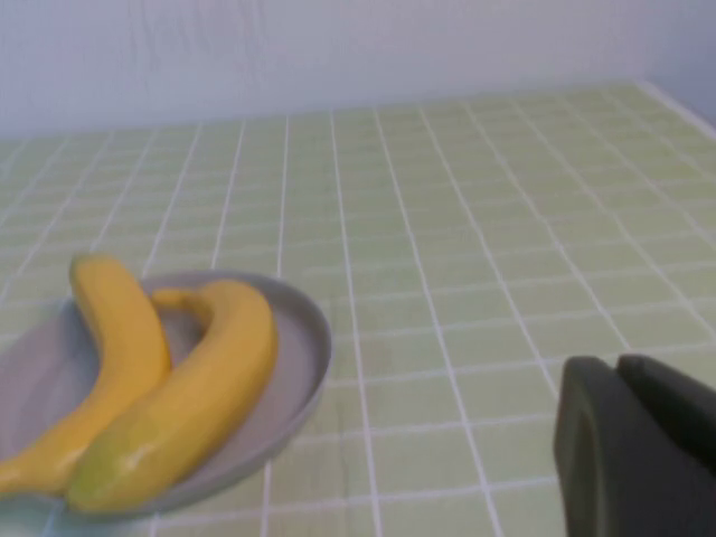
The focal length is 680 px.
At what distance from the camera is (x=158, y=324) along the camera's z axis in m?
0.381

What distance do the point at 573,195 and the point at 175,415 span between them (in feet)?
1.248

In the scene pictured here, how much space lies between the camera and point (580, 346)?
39.0 centimetres

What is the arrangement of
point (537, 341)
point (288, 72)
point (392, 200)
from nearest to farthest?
1. point (537, 341)
2. point (392, 200)
3. point (288, 72)

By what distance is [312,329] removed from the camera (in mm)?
410

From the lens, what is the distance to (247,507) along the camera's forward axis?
1.018 feet

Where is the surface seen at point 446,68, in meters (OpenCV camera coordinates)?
(0.098, -0.230, 0.731)

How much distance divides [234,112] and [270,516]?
52.2 centimetres

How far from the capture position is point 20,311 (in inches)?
18.15

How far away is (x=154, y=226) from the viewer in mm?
558

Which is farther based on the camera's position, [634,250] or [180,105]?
[180,105]

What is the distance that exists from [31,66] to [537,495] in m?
0.643

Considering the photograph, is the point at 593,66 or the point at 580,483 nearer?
the point at 580,483

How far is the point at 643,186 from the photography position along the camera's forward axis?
21.82 inches

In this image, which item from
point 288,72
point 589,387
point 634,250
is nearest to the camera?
point 589,387

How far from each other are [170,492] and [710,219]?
1.374 ft

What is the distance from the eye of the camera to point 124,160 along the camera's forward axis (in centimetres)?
68.4

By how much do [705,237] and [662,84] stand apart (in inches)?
13.91

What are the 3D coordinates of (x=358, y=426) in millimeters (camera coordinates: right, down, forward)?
(1, 74, 348)

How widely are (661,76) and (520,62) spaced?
16.3 centimetres

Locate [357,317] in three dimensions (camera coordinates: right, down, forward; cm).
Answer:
(0.1, 2.2, 43.0)

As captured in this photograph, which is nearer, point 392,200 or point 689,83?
point 392,200

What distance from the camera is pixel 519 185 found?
1.879 ft
